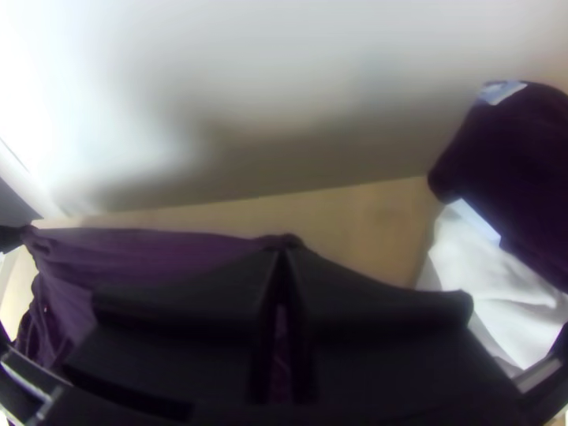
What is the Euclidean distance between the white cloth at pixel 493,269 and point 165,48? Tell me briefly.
Straight-line distance, the white cloth at pixel 493,269 to point 165,48: 47.0cm.

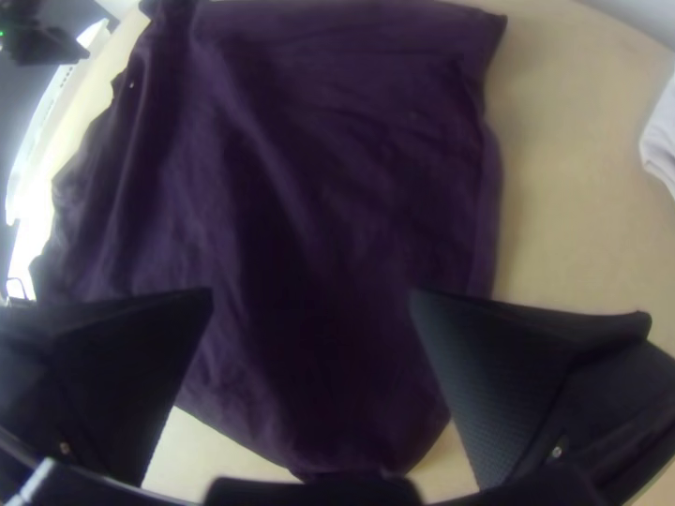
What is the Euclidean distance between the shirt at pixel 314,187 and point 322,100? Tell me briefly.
Straight-line distance, the shirt at pixel 314,187 to point 322,100: 7.6cm.

